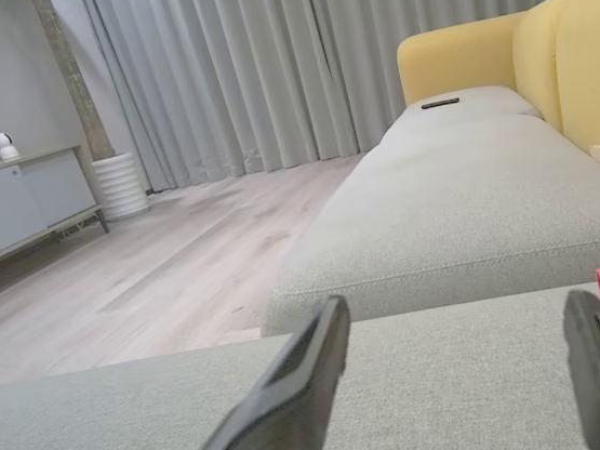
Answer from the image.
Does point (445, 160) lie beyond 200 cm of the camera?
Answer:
no
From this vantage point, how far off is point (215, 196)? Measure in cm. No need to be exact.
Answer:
~367 cm
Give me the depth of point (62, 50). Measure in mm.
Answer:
~3626 mm
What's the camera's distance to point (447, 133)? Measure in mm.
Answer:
~1373 mm
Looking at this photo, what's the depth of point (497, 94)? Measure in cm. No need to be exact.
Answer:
~213 cm
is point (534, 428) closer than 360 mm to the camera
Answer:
yes
